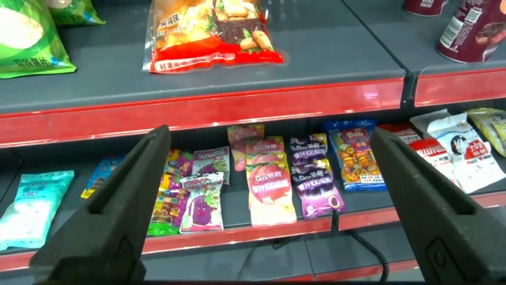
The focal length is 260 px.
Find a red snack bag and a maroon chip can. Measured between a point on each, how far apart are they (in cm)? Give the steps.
Red snack bag: pixel (211, 32), depth ≈ 32.1 cm
Maroon chip can: pixel (473, 36), depth ≈ 32.1 cm
Offset in the image plane ≈ 32.7 cm
Depth offset = 32.1 - 32.1 = 0.0 cm
Total distance = √(offset in the image plane² + depth offset²) = √(32.7² + 0.0²) = 32.7 cm
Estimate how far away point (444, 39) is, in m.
0.351
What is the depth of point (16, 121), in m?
0.306
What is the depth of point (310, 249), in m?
0.964
